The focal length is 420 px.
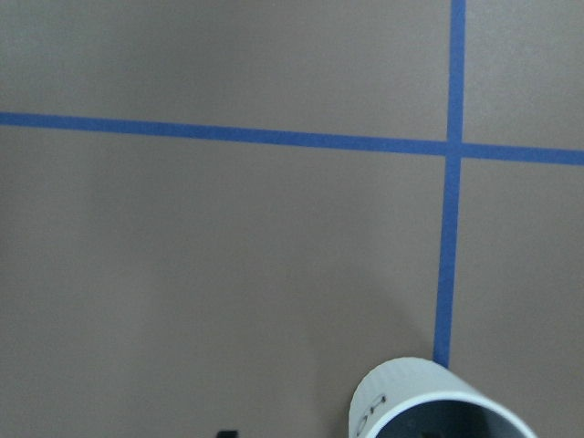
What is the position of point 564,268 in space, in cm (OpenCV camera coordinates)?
(17.0, 3.2, 26.4)

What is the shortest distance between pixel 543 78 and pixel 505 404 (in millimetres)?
212

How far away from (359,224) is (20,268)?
23.8 centimetres

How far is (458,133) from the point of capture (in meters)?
0.281

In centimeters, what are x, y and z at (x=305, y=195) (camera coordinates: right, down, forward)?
(0.8, -1.5, 28.5)

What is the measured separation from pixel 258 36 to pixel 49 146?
171 mm

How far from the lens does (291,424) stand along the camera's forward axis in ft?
0.876

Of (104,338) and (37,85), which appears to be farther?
(37,85)

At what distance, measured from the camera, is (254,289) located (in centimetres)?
28.0

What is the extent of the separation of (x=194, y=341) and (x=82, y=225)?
4.48 inches

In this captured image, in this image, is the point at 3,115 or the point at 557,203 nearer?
the point at 557,203

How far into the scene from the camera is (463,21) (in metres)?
0.291

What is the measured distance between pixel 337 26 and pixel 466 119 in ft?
0.364

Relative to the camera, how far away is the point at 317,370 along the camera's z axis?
10.61 inches

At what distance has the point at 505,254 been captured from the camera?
0.269m

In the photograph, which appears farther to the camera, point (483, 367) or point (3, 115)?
point (3, 115)

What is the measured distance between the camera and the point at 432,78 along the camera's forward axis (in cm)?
28.7

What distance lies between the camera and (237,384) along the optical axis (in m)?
0.273

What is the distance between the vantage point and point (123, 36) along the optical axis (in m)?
0.312

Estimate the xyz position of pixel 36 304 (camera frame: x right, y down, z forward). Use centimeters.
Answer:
(-17.7, 6.0, 29.1)

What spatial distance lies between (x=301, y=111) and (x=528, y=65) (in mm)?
156

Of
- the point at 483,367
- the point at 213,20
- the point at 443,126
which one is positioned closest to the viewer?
the point at 483,367

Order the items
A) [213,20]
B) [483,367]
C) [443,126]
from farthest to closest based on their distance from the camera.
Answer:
[213,20] > [443,126] > [483,367]
